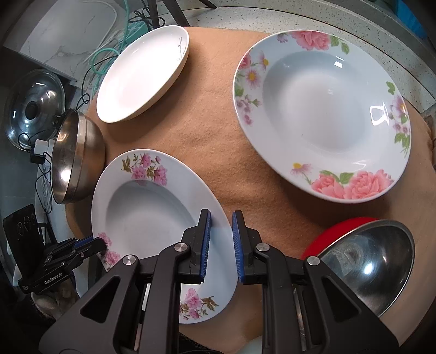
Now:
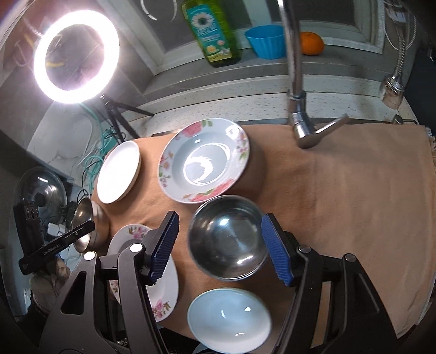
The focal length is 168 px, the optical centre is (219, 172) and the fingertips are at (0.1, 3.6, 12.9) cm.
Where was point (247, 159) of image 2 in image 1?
[408, 153]
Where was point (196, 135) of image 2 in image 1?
[318, 52]
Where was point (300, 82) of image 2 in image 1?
out of view
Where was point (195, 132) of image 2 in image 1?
[316, 47]
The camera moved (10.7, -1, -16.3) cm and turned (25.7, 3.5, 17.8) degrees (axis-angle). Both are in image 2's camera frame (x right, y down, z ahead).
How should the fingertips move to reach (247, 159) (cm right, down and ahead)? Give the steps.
In image 1: (408, 153)
Lens distortion: too large to triangulate
Depth: about 25.3 cm
Right of the camera = (x - centre x) * depth / focal length = (247 - 219) * 25.3 / 168 = 4.2 cm
Down from the camera = (y - centre y) * depth / focal length = (159 - 172) * 25.3 / 168 = -2.0 cm
From the fingertips = (right, down, depth) - fingertips = (4.2, -2.0, 25.3) - (0.1, 3.6, 12.9) = (4.1, -5.6, 12.4) cm
Between the fingers? no
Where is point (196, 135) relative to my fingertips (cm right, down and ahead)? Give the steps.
In image 1: (318, 52)
Lens distortion: too large to triangulate
Depth: about 34.0 cm
Right of the camera = (x - centre x) * depth / focal length = (196 - 219) * 34.0 / 168 = -4.7 cm
Down from the camera = (y - centre y) * depth / focal length = (135 - 172) * 34.0 / 168 = -7.5 cm
From the fingertips = (right, down, depth) - fingertips = (-4.7, -7.5, 34.0) - (0.1, 3.6, 12.9) = (-4.8, -11.1, 21.1) cm
Between the fingers? no
